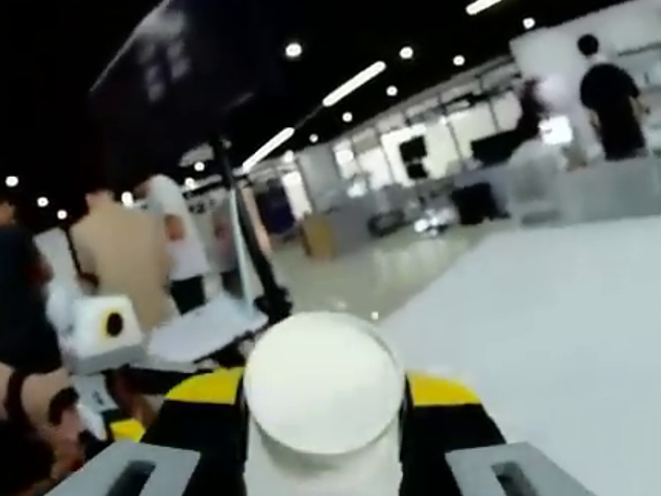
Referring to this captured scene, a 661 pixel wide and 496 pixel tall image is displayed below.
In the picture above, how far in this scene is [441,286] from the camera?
2.792ft

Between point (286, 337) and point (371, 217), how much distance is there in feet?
17.803

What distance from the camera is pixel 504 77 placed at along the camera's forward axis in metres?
4.337

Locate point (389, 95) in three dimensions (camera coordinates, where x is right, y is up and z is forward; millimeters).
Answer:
(1036, 2608, 5127)

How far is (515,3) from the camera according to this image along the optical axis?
2.940 metres

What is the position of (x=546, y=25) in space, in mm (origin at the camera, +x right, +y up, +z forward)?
(3133, 3112, 3055)

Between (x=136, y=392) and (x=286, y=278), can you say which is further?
(x=286, y=278)

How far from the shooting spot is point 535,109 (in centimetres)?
239.5

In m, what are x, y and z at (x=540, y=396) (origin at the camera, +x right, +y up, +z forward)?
(0.278, -0.202, 0.335)

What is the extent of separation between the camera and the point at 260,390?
95 mm

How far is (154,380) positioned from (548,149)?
2.377 meters

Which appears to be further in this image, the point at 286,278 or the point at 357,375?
the point at 286,278

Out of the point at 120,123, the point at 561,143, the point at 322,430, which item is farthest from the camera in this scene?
the point at 561,143

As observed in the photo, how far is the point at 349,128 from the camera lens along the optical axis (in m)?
5.295

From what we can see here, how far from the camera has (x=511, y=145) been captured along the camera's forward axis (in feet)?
13.650

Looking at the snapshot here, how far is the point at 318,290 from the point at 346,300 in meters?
0.722

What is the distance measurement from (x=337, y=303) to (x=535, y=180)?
2.315m

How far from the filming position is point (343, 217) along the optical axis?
5384 mm

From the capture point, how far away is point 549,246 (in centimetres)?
79.3

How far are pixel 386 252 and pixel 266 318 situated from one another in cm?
430.0

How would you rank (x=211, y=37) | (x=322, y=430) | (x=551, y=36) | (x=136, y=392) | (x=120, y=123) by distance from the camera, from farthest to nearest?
(x=551, y=36)
(x=120, y=123)
(x=211, y=37)
(x=136, y=392)
(x=322, y=430)

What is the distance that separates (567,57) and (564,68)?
178 mm

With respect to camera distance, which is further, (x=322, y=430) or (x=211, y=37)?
(x=211, y=37)
